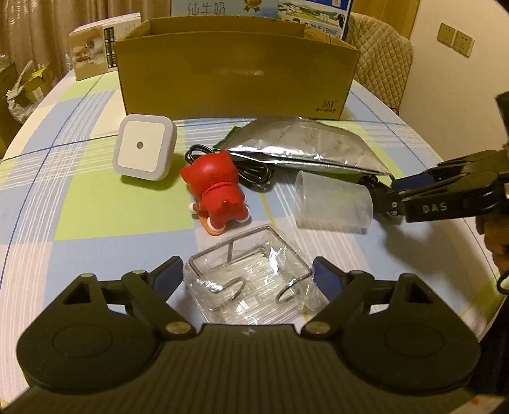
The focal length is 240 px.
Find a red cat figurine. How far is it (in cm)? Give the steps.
Location: (211, 177)
Opposite edges: (202, 155), (225, 228)
Size in pixels = √((225 − 202)² + (228 − 155)²) = 77 px
Real size ≈ 7.1 cm
Depth = focal length × real size / size in pixels = 240 × 7.1 / 77 = 22.1 cm
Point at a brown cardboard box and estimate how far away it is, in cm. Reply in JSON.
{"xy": [186, 66], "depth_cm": 26.9}
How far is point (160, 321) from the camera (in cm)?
6.4
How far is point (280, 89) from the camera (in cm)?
32.6
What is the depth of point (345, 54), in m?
0.29
